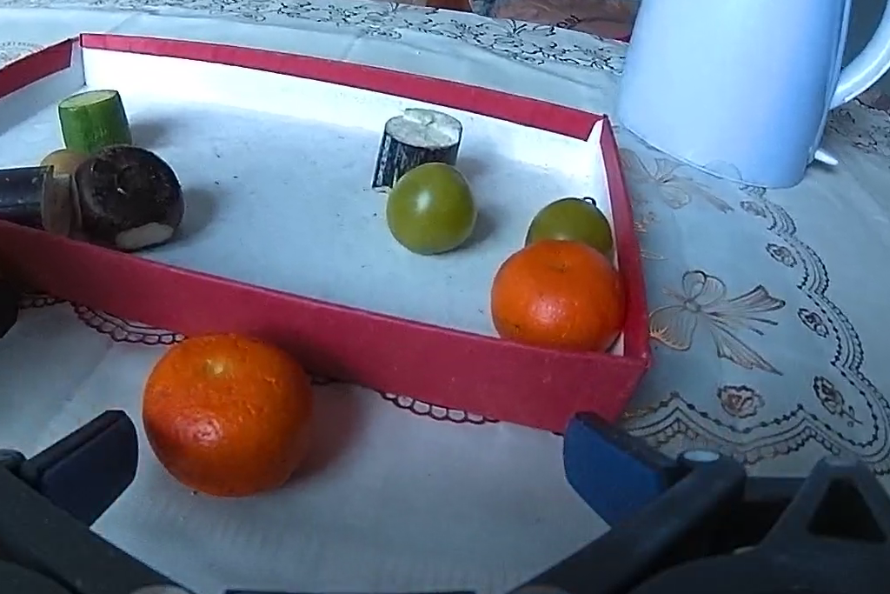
Question: Quick one: is the green round fruit @ 429,212 under 2 inches wide? Reply YES or NO.
Answer: YES

Question: Estimate how far the orange @ 227,404 lies from the green round fruit @ 429,212 in the physical scene. I need it in inches.
Answer: Approximately 4.7 inches

Question: Could you tell me how far apart the white electric kettle @ 733,78 and the red tray @ 444,361 really are in inches?
Answer: Approximately 11.8 inches

